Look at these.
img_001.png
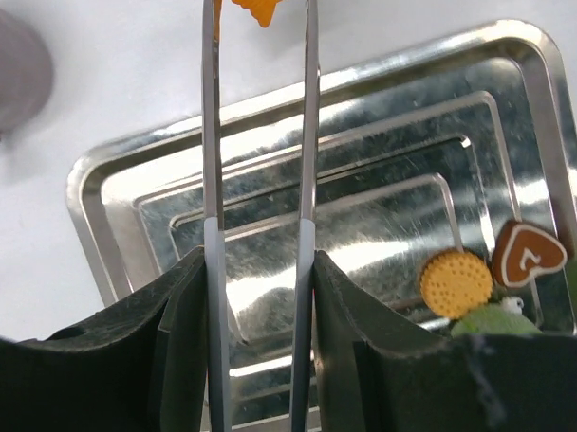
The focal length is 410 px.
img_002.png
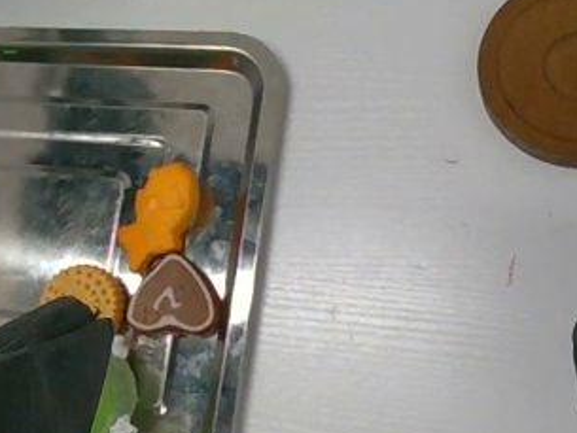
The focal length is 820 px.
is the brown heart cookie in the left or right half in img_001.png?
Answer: right
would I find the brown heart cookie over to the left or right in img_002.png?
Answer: left
